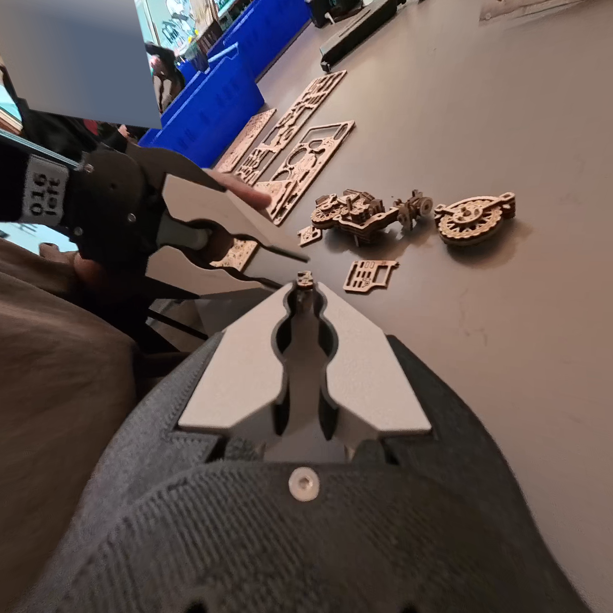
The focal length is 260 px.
How far is the spot at pixel column 409, row 93 beyond the spot at pixel column 552, row 524 as seen from the camera, in cm? No need to be exact.
Answer: 19cm
How far away does the spot at pixel column 38, row 323 sit from the point where this was shot, in cm? No need to be exact.
Answer: 19cm
What is the Euclidean distance between the spot at pixel column 409, row 93 and the spot at pixel column 38, row 323, in cm? No need to be exact.
Answer: 42cm
Let me know the depth of the spot at pixel column 482, row 130. Give it in cm. No need to be exact.
Answer: 21cm
Checking: how far is the spot at pixel column 513, row 146 from the spot at pixel column 482, row 130, in cm? No need to be exact.
Answer: 4cm
Does the camera see the spot at pixel column 600, row 73 from a shorter distance than the spot at pixel column 513, row 577? Yes or no?
Answer: no
Give the depth of the spot at pixel column 513, row 146 relative to the camera. Give it in cm. No need to be exact.
Answer: 19cm
